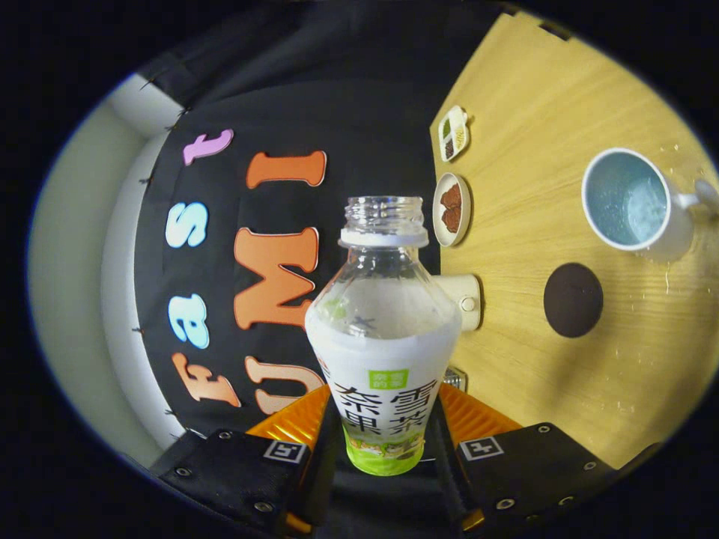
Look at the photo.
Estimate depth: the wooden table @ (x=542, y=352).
24.1 centimetres
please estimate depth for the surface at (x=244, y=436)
6.7 centimetres
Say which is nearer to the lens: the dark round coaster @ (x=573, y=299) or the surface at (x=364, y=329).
The surface at (x=364, y=329)
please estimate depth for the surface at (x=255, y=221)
73.6 centimetres
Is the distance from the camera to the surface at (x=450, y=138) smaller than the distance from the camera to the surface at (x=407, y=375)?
No
